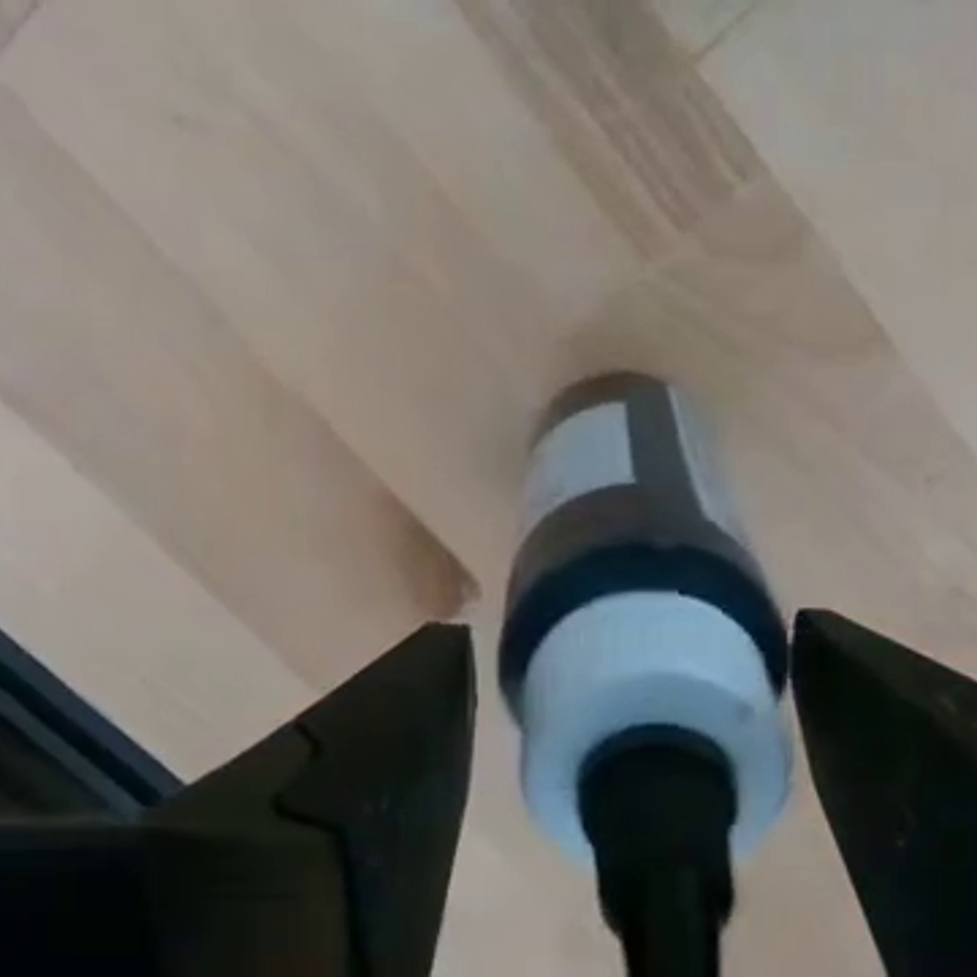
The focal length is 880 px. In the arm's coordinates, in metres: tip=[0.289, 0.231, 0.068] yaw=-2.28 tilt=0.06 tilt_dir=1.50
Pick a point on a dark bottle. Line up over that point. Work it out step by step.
Dark bottle: pixel (614, 503)
Going straight down, the gripper lands at: (636, 642)
Offset right in the picture: about -0.004 m
Offset up in the picture: about 0.018 m
Picture right, in the arm's axes = (cos(yaw), sin(yaw)) = (cos(-2.28), sin(-2.28)) = (-0.651, -0.759)
Picture up, in the arm's axes = (-sin(yaw), cos(yaw)) = (0.759, -0.651)
Move = offset right * picture right + offset up * picture up = -0.004 * (-0.651, -0.759) + 0.018 * (0.759, -0.651) = (0.016, -0.009) m
New position = tip + move = (0.289, 0.231) + (0.016, -0.009) = (0.305, 0.222) m
Distance to move = sqrt(0.016^2 + (-0.009)^2) = 0.018 m
Lined up before moving (within 0.02 m)? 0.018 < 0.02, so yes
